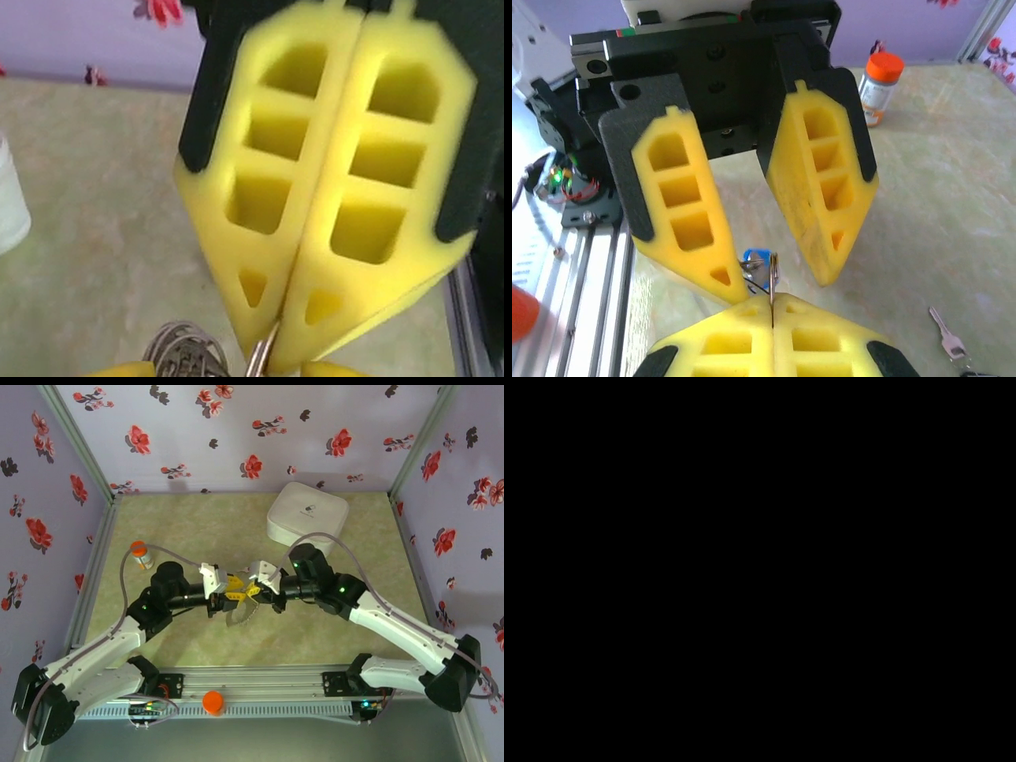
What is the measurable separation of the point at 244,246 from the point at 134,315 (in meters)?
0.350

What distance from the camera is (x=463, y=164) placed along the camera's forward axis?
84 millimetres

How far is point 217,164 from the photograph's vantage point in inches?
3.55

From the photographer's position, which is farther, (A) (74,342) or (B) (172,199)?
(B) (172,199)

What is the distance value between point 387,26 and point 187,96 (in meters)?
0.652

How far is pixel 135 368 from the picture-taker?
3.33 inches

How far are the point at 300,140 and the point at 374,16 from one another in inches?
0.94

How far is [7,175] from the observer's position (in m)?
0.440

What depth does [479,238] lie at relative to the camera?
45.3cm

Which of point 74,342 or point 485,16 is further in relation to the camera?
point 74,342

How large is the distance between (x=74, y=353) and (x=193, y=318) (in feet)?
0.309

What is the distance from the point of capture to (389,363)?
1.271ft

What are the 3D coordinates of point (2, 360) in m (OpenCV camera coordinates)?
(-0.184, 0.127, 0.373)

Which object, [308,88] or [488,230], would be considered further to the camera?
[488,230]

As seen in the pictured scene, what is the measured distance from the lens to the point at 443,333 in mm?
413

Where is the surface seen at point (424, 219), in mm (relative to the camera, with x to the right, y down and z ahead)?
(27, 5, 84)

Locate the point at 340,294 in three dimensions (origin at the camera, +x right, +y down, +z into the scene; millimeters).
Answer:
(14, 17, 85)

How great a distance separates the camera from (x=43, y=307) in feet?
1.361

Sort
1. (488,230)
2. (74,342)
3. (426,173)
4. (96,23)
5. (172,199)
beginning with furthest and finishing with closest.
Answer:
(96,23)
(172,199)
(488,230)
(74,342)
(426,173)

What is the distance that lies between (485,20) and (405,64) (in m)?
0.014

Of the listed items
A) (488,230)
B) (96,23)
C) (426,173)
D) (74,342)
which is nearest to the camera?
(426,173)

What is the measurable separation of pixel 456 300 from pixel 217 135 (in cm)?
40.5

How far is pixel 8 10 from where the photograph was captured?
75.6 centimetres
